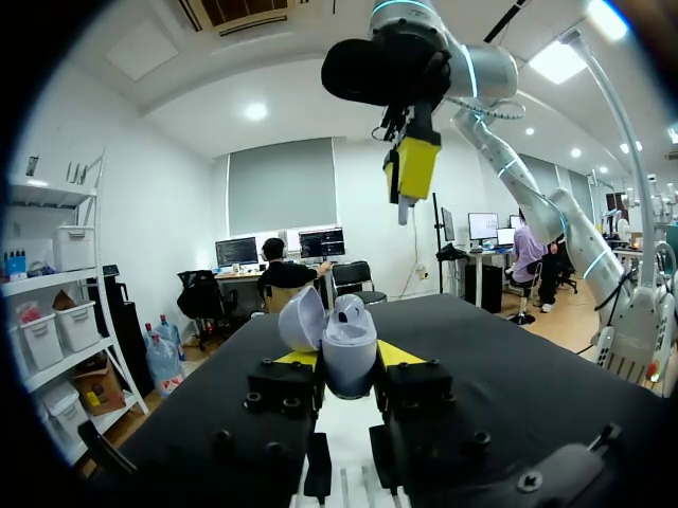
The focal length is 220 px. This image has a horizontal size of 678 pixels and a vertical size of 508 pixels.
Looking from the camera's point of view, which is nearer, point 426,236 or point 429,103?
point 429,103

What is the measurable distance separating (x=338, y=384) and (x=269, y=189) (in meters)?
3.11

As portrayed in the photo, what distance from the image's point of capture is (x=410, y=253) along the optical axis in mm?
3006

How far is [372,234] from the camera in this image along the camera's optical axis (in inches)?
116.44

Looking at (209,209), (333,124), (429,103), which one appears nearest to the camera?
(429,103)

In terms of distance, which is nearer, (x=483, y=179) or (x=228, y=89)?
(x=228, y=89)

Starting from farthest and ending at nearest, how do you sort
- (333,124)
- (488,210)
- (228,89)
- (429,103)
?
(488,210) > (333,124) > (228,89) > (429,103)

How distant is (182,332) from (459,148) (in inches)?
177.69

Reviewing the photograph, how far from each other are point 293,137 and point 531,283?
129.83 inches

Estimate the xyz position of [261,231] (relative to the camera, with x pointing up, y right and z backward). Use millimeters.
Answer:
(370, -1199, -2862)

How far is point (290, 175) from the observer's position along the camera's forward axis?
2837mm

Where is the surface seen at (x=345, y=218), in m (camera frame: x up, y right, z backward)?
(0.527, -0.045, -2.922)

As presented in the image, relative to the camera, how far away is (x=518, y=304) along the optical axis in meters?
2.14

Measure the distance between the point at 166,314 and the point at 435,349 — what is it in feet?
8.25

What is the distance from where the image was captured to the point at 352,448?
0.17m

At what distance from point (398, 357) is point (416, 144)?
12.4cm

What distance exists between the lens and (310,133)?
263.6 cm

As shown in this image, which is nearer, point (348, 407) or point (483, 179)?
point (348, 407)

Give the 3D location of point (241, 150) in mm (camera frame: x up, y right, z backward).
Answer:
(1595, -1603, -2750)

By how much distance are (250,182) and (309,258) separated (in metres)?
1.41

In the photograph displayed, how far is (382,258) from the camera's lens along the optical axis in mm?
2982

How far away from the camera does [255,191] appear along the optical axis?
2.82m

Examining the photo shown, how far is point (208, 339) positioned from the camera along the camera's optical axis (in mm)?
2074
